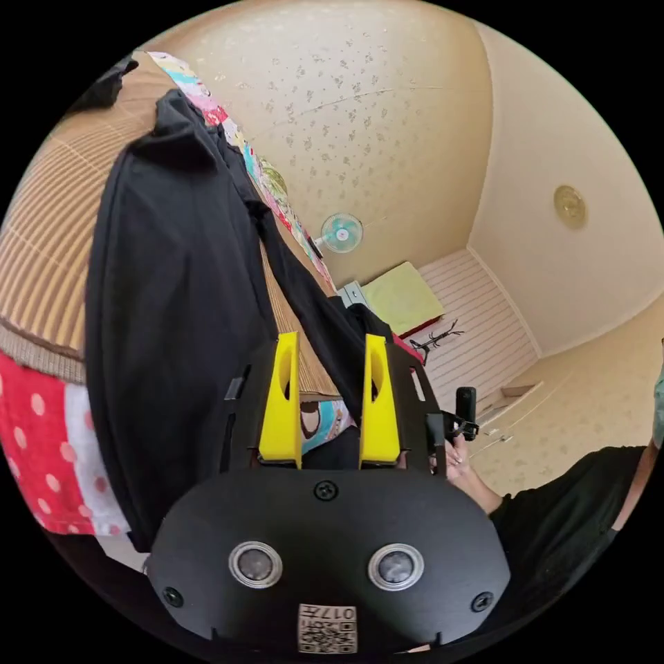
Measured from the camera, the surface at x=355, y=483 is 5 cm away.
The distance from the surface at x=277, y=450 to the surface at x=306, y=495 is 2 cm.
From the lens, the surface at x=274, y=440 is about 7 cm away.
